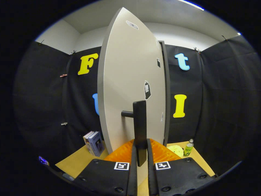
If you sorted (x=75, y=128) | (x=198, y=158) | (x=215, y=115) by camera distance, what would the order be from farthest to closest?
(x=75, y=128)
(x=215, y=115)
(x=198, y=158)

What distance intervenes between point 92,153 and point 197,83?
1.403 m

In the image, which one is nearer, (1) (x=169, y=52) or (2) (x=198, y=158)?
(2) (x=198, y=158)

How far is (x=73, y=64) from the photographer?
3.215 feet

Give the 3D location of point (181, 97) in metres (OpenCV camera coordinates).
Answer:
(0.555, -0.017, 0.869)

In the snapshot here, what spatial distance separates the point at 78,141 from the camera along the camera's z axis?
0.905 metres

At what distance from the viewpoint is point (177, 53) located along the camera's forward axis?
84.8 centimetres

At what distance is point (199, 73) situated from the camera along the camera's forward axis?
82.6cm

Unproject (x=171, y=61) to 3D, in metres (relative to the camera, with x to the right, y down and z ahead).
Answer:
(0.448, -0.479, 0.861)

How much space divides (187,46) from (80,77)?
1.468 metres

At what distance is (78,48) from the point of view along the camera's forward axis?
1.041 meters

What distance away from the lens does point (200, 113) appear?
84.9 cm

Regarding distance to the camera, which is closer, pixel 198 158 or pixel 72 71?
pixel 198 158

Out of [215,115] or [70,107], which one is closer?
[215,115]

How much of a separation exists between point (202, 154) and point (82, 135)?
1.625 meters

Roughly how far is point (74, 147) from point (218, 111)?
6.176 ft

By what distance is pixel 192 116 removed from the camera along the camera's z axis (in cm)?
85.7

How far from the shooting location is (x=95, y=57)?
0.946 meters

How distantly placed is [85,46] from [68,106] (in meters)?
1.034

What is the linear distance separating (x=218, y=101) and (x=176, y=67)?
0.664 meters

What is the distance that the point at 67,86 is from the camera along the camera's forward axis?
0.954m

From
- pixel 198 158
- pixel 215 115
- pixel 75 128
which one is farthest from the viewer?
pixel 75 128

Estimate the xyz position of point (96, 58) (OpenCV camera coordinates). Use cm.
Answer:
(-43.5, -55.5, 94.4)
